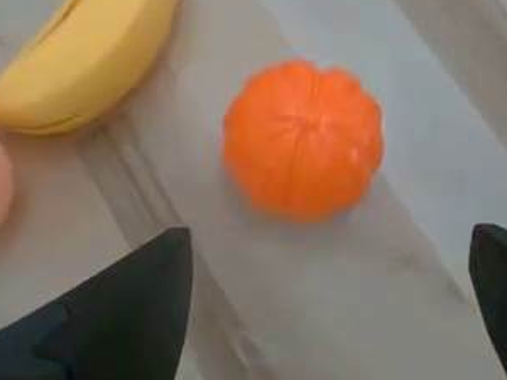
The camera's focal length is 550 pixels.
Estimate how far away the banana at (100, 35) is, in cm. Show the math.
Actual size ≈ 3.5 cm
Endpoints: (61, 5), (148, 72)
Size in pixels = sqrt((148 - 61)^2 + (72 - 5)^2) = 110 px
Depth = focal length * actual size / size in pixels = 550 * 3.5 / 110 = 17.5 cm
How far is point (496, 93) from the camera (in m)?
0.204
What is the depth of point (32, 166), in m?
0.196
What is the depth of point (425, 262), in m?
0.189
